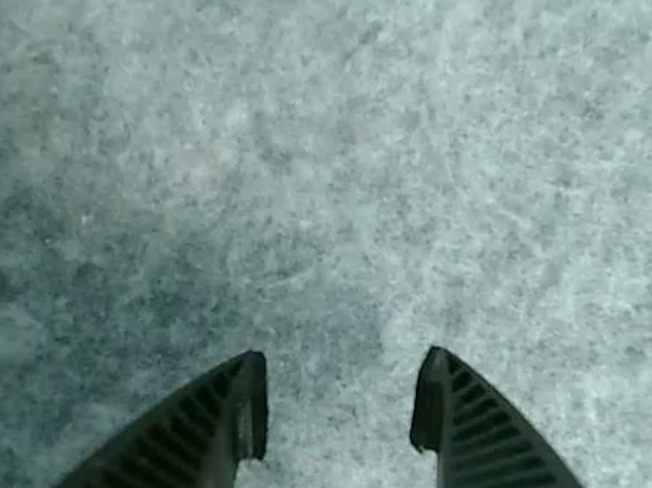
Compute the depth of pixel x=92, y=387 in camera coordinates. It's roughly 0.13 metres from the lens.
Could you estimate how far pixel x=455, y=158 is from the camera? Around 0.15 metres.
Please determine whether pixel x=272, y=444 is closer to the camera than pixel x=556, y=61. Yes.
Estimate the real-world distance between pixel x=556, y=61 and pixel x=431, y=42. 0.03 metres or so.
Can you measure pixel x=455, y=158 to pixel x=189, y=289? About 0.06 metres, straight-line.
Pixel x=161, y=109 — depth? 0.14 metres.
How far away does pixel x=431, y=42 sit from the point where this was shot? Estimated at 0.15 metres.
